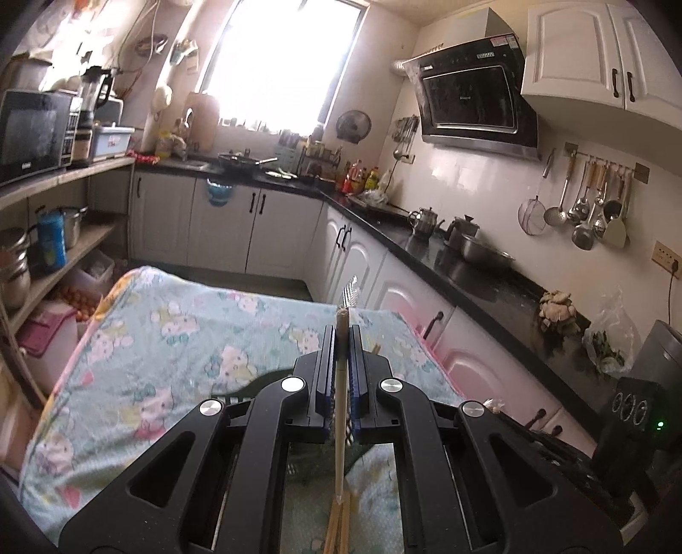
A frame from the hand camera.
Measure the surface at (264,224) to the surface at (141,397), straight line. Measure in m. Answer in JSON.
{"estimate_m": 1.41}

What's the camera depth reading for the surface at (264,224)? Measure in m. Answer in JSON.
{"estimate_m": 1.59}

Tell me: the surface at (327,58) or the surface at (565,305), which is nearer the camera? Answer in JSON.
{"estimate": "surface at (565,305)"}

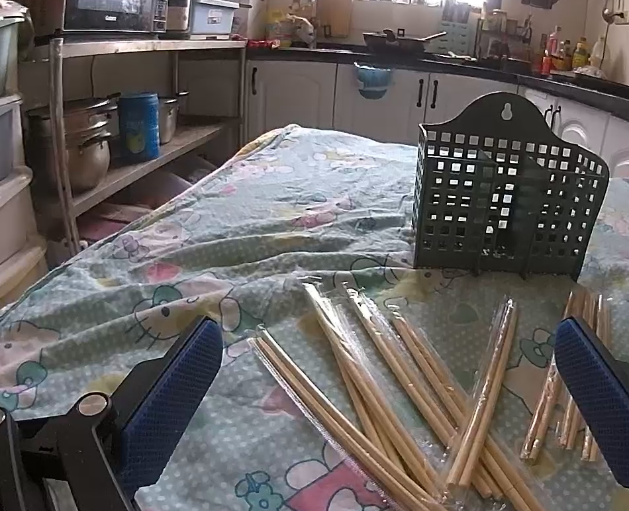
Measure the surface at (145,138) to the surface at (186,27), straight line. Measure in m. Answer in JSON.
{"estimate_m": 0.41}

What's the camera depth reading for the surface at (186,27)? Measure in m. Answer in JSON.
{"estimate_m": 1.15}

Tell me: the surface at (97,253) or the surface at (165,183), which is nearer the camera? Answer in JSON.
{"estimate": "surface at (97,253)"}

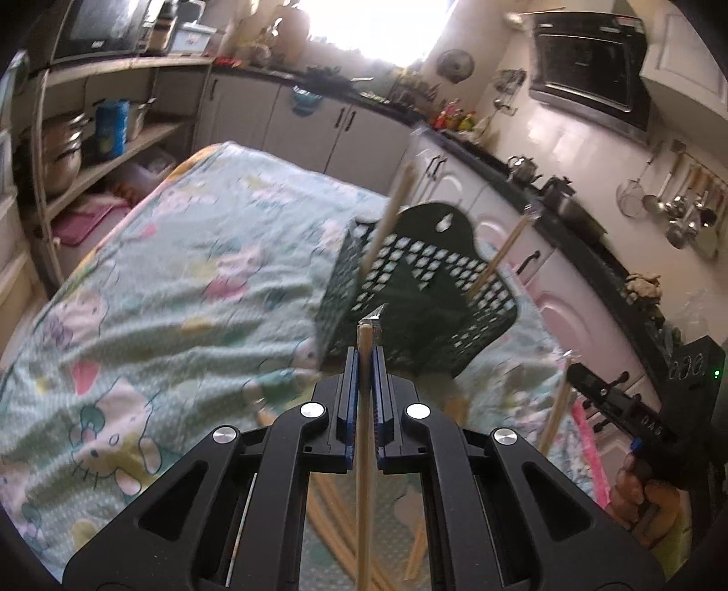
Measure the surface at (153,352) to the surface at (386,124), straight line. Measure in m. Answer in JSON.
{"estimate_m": 1.62}

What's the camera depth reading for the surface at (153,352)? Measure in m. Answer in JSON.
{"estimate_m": 0.19}

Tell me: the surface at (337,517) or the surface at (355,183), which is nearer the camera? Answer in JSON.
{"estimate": "surface at (337,517)"}

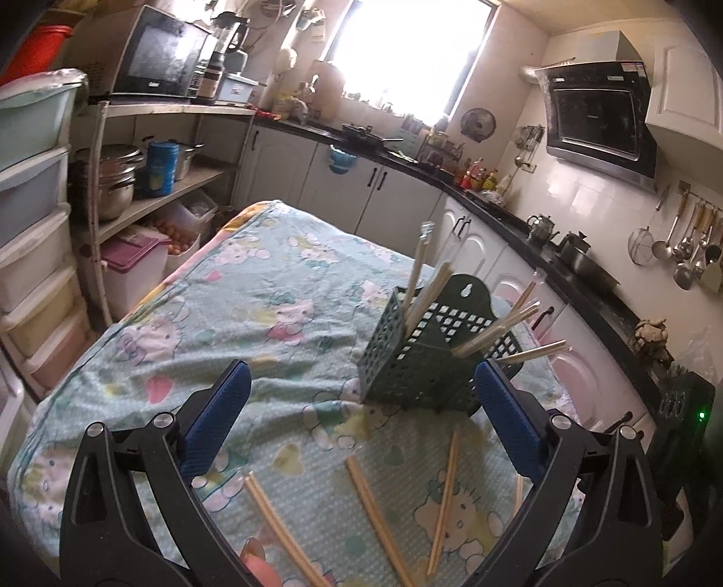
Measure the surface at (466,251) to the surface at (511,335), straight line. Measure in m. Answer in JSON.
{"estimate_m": 0.99}

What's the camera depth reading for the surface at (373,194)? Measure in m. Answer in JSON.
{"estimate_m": 1.65}

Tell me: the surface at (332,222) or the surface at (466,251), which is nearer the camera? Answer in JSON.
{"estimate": "surface at (466,251)"}

